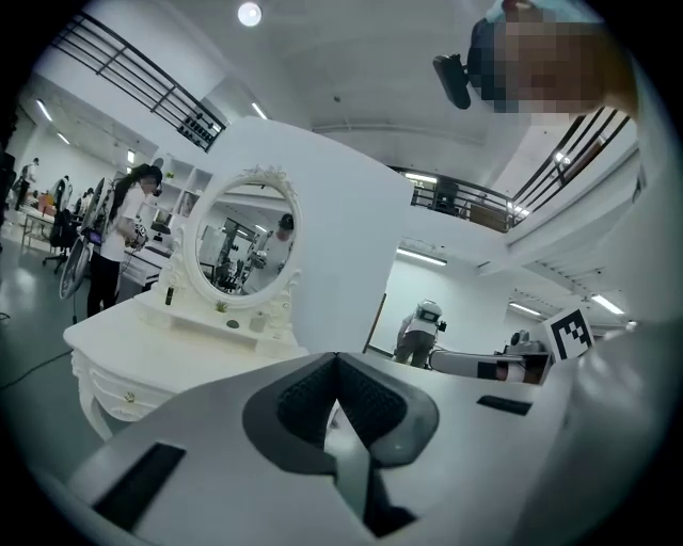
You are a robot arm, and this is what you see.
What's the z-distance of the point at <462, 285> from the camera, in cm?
About 336.2 centimeters
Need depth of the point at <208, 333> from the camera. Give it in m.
About 0.561 meters
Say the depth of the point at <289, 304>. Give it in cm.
About 78.8 centimeters
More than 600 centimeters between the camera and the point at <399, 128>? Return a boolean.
False
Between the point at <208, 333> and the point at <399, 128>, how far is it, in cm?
About 601.9 centimeters
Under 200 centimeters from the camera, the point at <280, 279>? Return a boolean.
True
